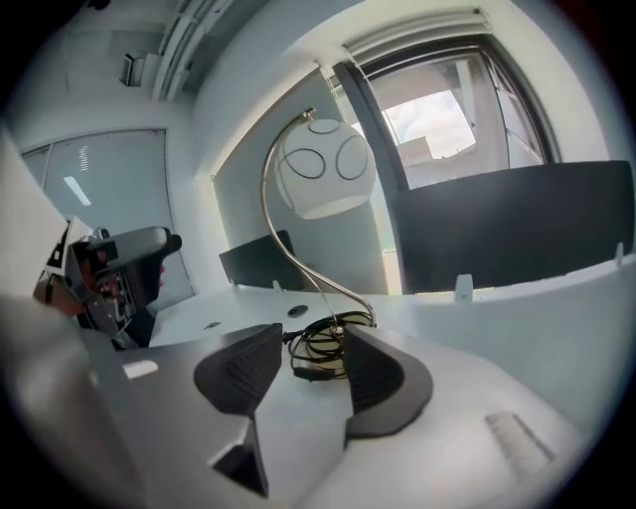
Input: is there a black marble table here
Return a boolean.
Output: false
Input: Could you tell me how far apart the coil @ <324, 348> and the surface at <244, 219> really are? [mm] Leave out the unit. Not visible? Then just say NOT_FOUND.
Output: 972
